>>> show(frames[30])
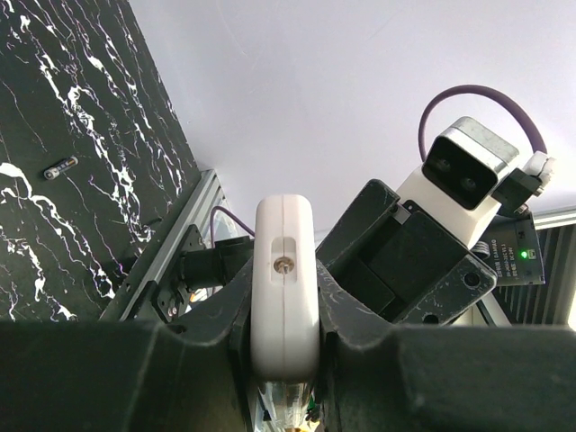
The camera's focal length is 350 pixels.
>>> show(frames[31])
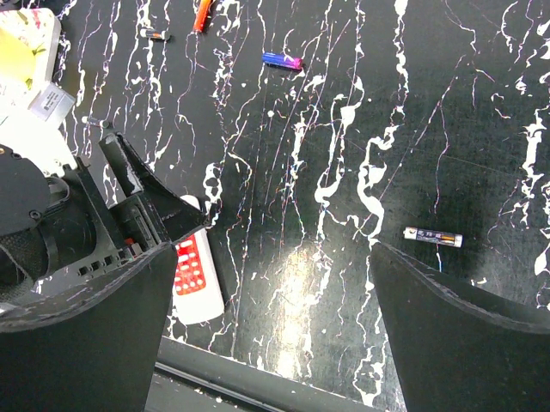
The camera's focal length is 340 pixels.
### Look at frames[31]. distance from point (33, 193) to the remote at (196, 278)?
0.202 meters

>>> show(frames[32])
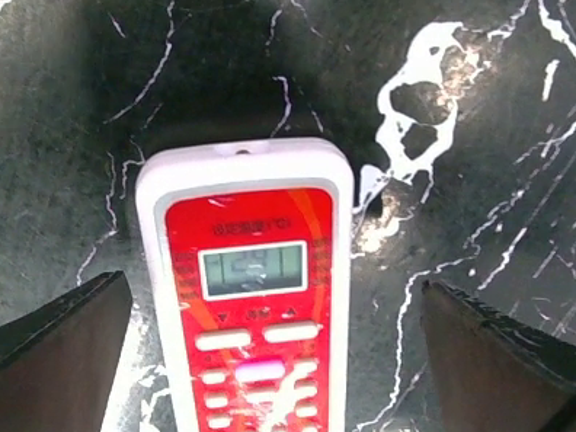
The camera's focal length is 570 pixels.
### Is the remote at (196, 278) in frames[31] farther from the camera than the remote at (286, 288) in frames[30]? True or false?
true

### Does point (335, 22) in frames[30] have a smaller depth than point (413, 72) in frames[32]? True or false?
false

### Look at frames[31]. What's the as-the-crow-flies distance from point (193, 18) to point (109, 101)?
0.159 meters

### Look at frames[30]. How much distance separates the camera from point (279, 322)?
0.079 meters

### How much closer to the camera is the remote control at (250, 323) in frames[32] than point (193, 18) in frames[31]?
0.239 meters

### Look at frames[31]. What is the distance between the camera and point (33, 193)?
0.168 meters

